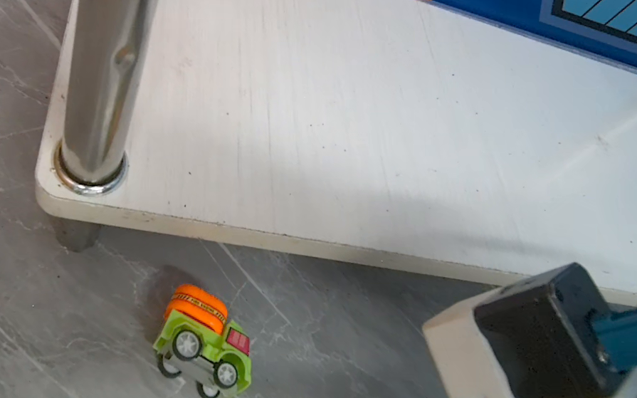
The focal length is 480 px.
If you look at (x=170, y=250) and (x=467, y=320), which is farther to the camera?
(x=170, y=250)

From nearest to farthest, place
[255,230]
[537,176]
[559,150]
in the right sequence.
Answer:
[255,230] < [537,176] < [559,150]

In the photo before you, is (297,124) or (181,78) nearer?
(181,78)

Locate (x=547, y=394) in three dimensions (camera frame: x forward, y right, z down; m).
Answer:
(0.158, 0.063, 0.053)

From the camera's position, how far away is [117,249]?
24.3cm

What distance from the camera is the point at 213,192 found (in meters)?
0.213

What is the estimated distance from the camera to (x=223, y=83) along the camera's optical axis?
9.66 inches

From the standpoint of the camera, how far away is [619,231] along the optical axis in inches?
13.89

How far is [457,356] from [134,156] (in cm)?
14.4

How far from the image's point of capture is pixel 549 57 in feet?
1.395

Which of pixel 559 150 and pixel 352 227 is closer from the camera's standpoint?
pixel 352 227

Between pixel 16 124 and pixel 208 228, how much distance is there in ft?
0.448

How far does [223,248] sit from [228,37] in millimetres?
113

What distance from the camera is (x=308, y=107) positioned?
0.268m

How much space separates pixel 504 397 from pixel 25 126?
0.254 metres

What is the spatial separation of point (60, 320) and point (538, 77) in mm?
369

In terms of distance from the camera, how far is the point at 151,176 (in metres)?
0.200

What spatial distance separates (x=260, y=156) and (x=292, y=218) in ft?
0.111

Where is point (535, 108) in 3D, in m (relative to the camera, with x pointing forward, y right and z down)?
(0.377, 0.146, -0.060)

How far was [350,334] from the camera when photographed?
29.5 cm

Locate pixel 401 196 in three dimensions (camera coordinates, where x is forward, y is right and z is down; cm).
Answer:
(27.1, 4.1, -0.2)

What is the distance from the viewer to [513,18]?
615 millimetres

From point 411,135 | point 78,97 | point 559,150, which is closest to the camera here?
point 78,97
